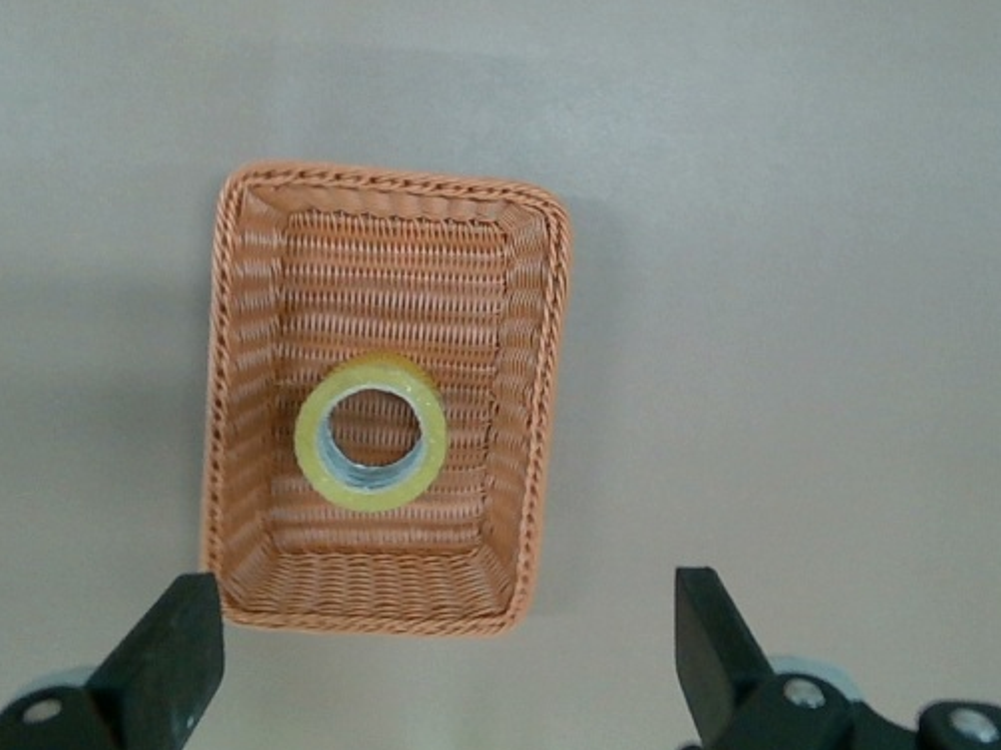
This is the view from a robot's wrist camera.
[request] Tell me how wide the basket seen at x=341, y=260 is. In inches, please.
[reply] 9.6 inches.
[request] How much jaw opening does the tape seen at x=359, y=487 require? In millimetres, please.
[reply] 110 millimetres.
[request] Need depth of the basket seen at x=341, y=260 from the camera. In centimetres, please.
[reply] 58.7 centimetres.
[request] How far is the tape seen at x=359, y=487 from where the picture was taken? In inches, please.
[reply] 22.6 inches.
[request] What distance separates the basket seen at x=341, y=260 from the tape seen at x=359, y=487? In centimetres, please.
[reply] 17.1 centimetres.
